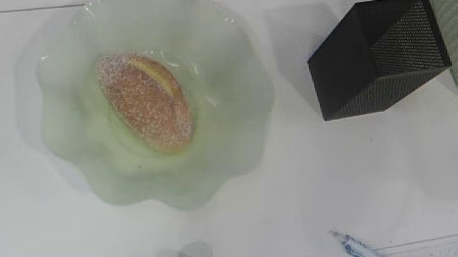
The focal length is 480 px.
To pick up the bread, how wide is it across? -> 6.2 cm.
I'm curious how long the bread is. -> 10.7 cm.
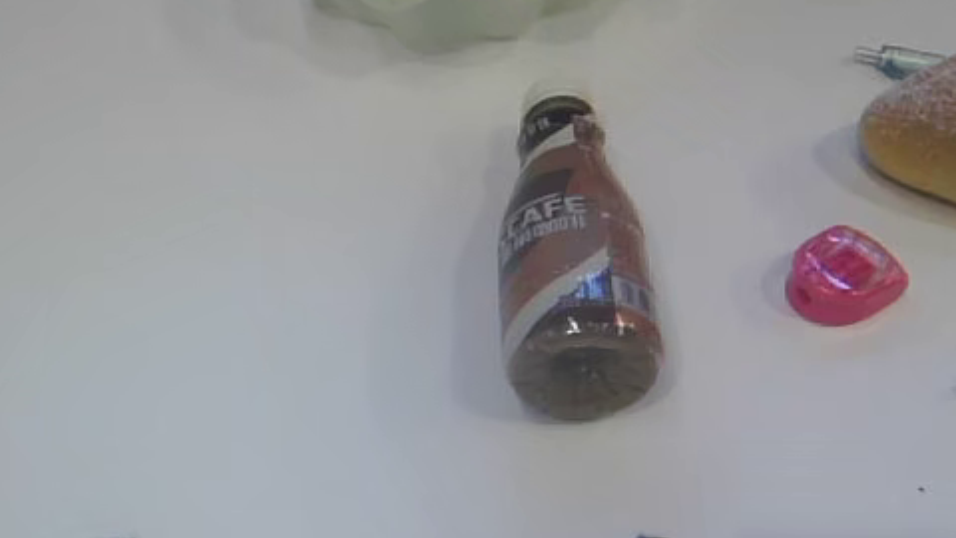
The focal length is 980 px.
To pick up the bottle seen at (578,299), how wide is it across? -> 5.5 cm.
